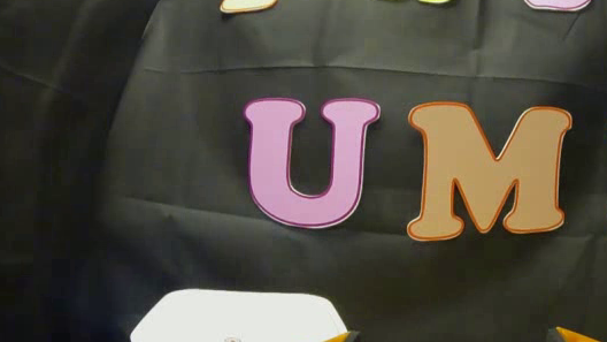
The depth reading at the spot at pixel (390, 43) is 71.7 cm.
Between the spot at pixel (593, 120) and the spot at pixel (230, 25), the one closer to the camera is the spot at pixel (593, 120).
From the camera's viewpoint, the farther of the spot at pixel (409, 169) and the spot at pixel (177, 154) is the spot at pixel (177, 154).
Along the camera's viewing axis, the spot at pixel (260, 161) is 80.3 cm out.
